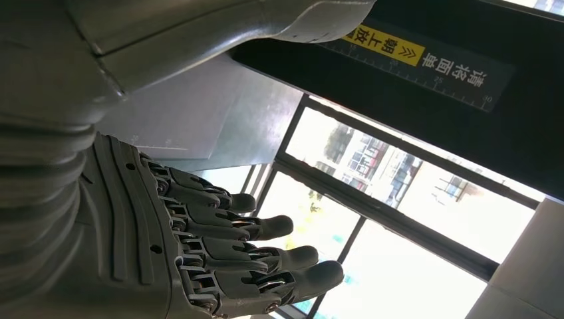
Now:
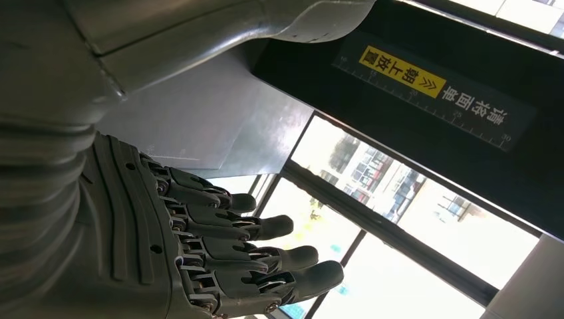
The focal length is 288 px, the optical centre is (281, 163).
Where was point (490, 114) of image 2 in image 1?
[470, 77]
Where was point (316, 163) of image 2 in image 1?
[312, 155]
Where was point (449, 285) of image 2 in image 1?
[452, 264]
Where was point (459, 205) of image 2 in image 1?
[456, 185]
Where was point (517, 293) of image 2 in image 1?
[518, 265]
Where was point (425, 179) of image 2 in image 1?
[421, 162]
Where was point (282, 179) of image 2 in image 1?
[278, 173]
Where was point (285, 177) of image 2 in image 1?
[281, 170]
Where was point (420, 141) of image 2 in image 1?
[404, 111]
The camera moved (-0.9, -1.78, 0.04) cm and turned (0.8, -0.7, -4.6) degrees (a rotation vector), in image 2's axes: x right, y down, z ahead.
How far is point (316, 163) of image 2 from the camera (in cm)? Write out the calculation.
In image 1: (312, 155)
Lens distortion: small
Corrected for the turn = (312, 155) rotated by (-0.8, 0.7, 4.6) degrees = (316, 162)
Parallax in y = 162 − 163 = -1 px, too small to triangulate
Depth by eye ≈ 288.5 cm
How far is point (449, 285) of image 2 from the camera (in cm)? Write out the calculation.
In image 1: (452, 264)
Lens distortion: small
Corrected for the turn = (452, 264) rotated by (-0.8, 0.7, 4.6) degrees = (449, 283)
Parallax in y = 283 − 285 = -2 px, too small to triangulate
Depth by eye ≈ 241.5 cm
